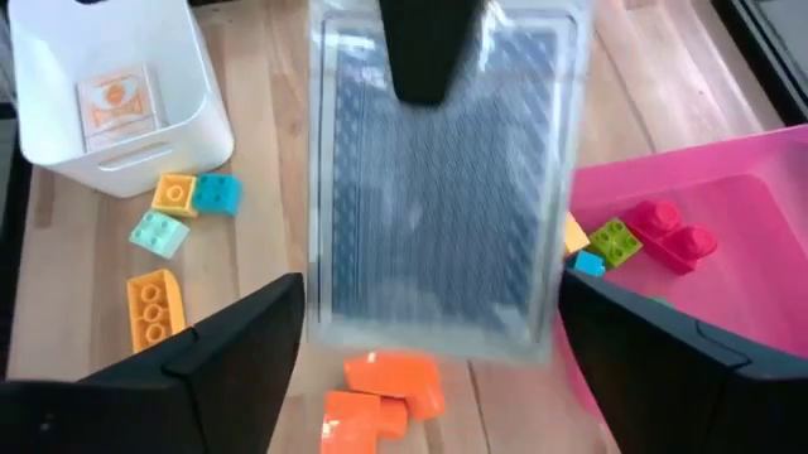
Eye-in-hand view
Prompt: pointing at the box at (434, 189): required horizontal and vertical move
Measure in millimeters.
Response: Shift 3 millimetres to the left and 29 millimetres up.

